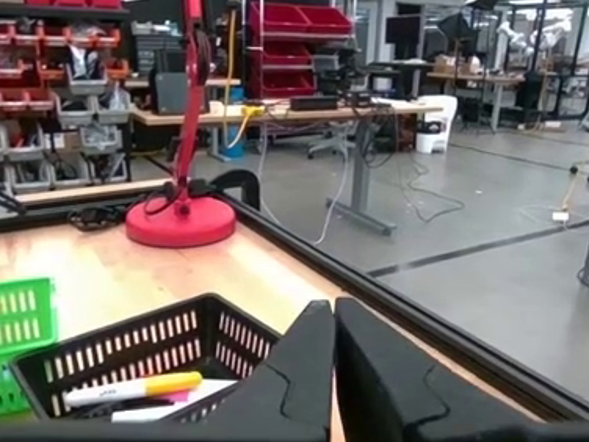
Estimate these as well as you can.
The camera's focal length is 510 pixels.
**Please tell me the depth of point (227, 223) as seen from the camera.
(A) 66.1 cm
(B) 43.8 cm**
A

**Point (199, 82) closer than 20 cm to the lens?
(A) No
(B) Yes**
A

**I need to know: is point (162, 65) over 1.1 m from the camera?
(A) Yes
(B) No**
A

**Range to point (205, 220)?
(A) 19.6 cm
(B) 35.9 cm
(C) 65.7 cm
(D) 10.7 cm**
C

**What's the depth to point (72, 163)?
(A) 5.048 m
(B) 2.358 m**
B

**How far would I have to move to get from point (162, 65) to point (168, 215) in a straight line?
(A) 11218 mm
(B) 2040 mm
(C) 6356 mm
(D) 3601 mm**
B

